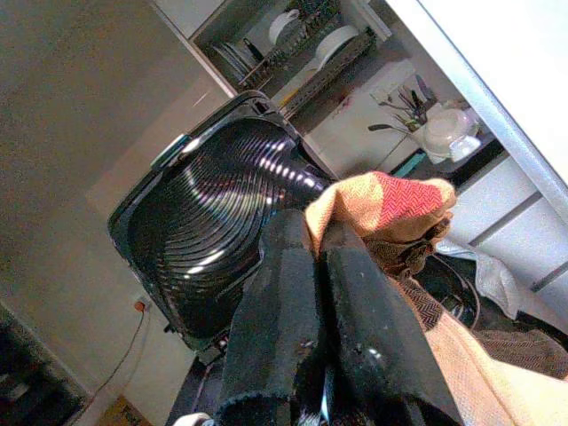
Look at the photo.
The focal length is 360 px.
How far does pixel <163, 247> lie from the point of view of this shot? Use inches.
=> 33.3 in
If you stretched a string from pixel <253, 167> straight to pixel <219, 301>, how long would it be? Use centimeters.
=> 32.3 cm
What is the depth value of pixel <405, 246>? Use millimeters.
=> 111 mm
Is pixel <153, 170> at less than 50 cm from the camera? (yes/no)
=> no
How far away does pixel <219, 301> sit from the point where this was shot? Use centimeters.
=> 84.0 cm
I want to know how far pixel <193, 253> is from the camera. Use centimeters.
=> 81.9 cm
